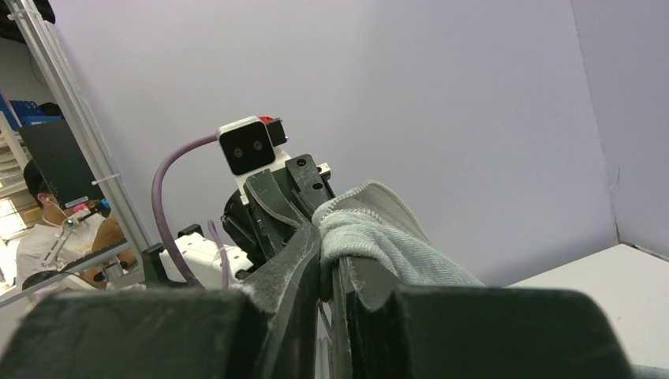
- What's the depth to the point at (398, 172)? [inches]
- 29.5 in
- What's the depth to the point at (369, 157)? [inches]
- 29.2 in
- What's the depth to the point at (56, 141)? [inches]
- 32.0 in
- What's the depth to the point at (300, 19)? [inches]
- 26.8 in
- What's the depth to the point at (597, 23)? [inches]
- 26.4 in
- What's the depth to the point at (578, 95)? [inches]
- 29.1 in
